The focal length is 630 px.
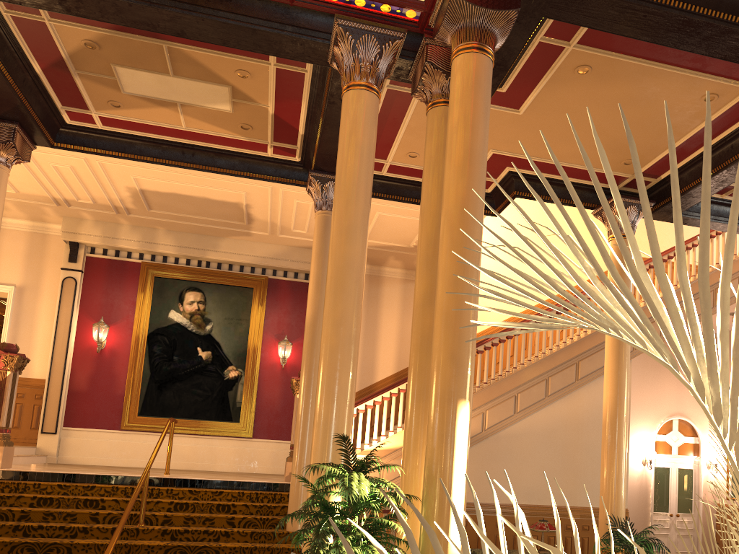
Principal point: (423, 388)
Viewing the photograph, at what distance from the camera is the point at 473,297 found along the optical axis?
4.99 m

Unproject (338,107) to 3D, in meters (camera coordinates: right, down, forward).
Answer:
(-0.96, -3.20, 7.14)

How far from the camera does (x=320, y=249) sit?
8802mm

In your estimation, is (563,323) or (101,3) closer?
(563,323)

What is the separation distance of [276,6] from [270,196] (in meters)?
4.98

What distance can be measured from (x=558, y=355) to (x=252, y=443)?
21.2ft

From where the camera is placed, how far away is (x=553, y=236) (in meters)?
15.5

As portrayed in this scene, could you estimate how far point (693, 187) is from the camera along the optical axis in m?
8.63

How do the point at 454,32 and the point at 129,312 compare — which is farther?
the point at 129,312

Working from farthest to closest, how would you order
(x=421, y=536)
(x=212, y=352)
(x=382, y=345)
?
1. (x=382, y=345)
2. (x=212, y=352)
3. (x=421, y=536)

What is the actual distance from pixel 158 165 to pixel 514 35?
252 inches

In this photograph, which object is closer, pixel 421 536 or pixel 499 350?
pixel 421 536

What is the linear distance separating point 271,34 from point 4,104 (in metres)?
3.86

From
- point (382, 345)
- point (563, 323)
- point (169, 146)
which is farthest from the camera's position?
point (382, 345)

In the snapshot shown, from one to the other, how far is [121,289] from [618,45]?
10.4 metres

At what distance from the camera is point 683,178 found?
8.77 metres

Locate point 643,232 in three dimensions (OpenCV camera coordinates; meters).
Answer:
(5.71, -4.02, 16.13)

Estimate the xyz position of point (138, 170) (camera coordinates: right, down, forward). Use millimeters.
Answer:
(-4536, -3488, 10029)

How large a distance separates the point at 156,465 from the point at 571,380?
8225 mm

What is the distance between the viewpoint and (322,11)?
5933 millimetres

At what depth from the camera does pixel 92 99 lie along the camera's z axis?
7.83 m

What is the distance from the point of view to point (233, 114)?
26.2ft

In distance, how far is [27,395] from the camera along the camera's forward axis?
12.3 m
